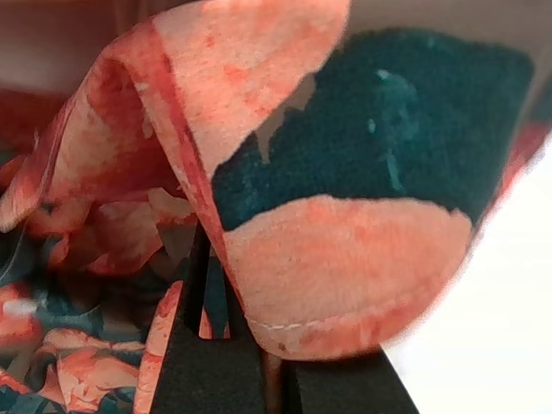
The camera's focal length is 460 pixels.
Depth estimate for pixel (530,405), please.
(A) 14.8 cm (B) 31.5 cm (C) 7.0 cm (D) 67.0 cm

(B)

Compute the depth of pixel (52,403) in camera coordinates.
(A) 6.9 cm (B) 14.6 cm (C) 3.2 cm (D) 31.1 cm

(D)

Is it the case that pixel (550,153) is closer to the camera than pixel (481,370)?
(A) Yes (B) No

(B)

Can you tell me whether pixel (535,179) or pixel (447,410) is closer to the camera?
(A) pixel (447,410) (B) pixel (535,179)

(A)

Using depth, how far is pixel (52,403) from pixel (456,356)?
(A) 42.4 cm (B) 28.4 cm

(B)

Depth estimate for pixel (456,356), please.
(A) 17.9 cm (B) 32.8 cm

(B)

